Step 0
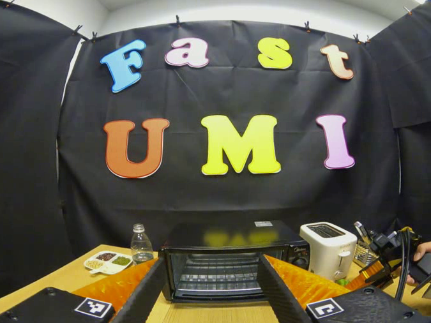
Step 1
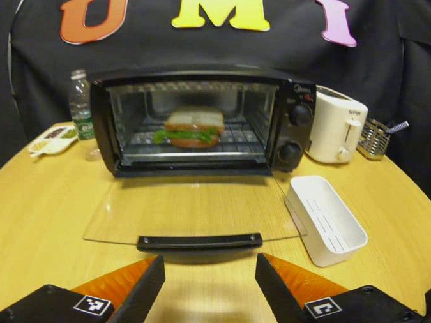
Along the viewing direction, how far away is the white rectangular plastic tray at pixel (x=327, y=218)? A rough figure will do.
~26 centimetres.
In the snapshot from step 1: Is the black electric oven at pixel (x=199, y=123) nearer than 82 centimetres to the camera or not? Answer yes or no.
Yes.
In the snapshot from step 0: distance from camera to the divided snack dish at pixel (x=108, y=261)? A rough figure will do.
~55 centimetres.
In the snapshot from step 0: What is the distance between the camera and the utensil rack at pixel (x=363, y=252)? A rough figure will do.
~47 centimetres.
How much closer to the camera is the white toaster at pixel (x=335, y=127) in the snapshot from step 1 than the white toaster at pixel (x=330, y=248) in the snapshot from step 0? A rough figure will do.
6 centimetres.
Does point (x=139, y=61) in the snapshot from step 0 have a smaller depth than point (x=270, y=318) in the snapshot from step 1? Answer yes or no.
No.
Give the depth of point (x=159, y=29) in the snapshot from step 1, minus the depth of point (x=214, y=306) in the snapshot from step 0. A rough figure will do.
18 centimetres.
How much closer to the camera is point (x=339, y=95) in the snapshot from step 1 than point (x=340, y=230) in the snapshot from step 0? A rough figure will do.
10 centimetres.
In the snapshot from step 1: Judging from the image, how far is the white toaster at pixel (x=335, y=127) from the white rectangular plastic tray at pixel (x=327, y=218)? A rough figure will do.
~20 centimetres.
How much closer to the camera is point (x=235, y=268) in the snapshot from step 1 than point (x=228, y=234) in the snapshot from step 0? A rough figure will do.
25 centimetres.
